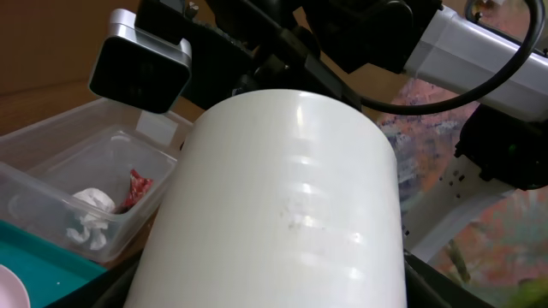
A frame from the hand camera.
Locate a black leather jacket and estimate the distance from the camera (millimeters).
black leather jacket not found

At which pixel can you see any tub, and how far away, in millimeters?
x=51, y=192, 319 mm

Can the camera see the wrapper right now? True or false?
true

Work out how far pixel x=221, y=134 is from the camera's viewpoint. (in millimeters) Digits only.
78

